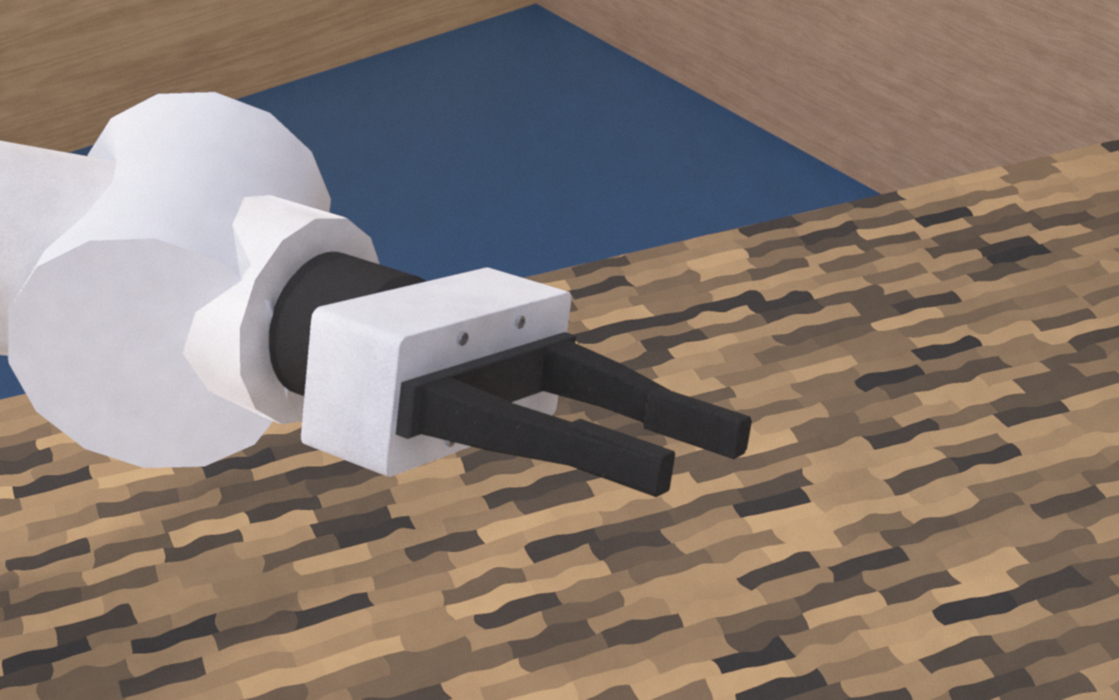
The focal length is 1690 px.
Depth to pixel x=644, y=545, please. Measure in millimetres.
868
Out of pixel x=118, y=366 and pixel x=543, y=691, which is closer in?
pixel x=118, y=366
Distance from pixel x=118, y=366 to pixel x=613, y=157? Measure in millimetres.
2474
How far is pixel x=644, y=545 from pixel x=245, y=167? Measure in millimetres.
324
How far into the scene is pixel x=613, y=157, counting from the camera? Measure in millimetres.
3054
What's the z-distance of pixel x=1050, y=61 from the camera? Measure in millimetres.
2490
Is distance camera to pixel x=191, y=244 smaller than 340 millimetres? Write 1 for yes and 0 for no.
0
